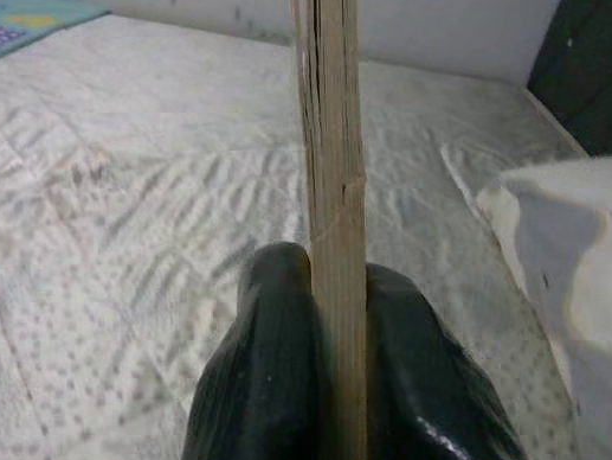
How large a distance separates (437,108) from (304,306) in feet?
3.854

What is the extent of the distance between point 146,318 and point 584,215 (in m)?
0.492

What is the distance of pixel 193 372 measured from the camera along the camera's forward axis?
43.4cm

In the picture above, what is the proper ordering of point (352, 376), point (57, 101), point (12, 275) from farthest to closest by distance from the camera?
1. point (57, 101)
2. point (12, 275)
3. point (352, 376)

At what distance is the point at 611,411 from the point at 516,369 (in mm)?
120

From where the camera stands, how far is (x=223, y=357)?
2.65 inches

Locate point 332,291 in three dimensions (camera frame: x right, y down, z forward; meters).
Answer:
(0.004, 0.010, 0.075)

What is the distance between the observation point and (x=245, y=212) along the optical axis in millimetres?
666

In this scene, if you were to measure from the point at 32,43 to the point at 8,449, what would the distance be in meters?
1.070

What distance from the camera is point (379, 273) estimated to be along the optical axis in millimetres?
86

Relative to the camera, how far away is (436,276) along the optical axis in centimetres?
62.3

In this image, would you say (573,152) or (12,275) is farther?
(573,152)

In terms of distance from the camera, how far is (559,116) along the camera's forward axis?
1.197 meters

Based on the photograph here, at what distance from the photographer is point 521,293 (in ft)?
2.043

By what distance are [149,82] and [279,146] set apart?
368mm

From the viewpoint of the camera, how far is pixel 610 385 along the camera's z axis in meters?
0.406

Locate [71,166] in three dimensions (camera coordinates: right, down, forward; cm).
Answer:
(-34.5, -9.3, 70.2)

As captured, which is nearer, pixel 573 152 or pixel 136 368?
pixel 136 368

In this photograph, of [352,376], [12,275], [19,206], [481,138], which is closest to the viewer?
[352,376]

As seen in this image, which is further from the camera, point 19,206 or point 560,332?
point 19,206

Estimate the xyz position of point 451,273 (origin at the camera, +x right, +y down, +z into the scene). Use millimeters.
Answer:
(191, 57, 633)

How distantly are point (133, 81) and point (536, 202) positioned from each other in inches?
32.24

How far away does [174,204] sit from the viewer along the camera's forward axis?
2.161ft
